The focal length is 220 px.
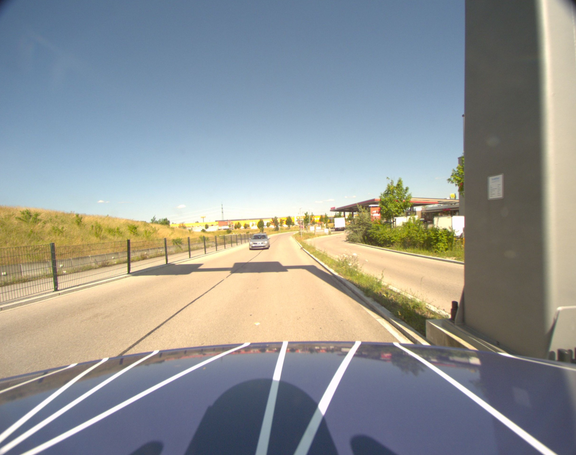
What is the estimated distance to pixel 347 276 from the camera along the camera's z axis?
21.8 ft

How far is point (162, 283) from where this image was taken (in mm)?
7465

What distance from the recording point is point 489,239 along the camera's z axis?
1984 mm

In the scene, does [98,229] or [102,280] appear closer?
[102,280]

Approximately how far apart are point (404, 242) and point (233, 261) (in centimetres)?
1208

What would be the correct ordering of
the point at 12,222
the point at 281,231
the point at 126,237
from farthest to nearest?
the point at 281,231
the point at 126,237
the point at 12,222

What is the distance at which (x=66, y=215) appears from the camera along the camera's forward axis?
2366 cm

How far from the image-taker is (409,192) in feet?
52.6

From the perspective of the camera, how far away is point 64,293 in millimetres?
6184

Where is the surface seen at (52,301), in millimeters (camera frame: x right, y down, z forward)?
(-6217, 1953, 5535)

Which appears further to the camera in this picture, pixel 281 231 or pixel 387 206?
pixel 281 231

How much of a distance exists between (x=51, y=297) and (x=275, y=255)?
1131 centimetres

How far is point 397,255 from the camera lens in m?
11.7

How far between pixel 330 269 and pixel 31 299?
9.48m

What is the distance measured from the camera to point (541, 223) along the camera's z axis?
1.58m

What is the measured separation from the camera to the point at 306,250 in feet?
55.9

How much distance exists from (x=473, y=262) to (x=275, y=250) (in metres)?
17.6

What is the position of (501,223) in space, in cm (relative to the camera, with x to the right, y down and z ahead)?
(182, -3, 187)

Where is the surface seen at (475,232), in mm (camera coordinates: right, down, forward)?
(1850, 54, 2148)

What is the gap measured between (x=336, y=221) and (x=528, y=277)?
50363mm

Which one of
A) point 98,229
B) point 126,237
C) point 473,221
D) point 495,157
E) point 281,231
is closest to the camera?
point 495,157

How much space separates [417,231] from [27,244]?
2445cm

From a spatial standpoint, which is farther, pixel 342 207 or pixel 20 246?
pixel 342 207
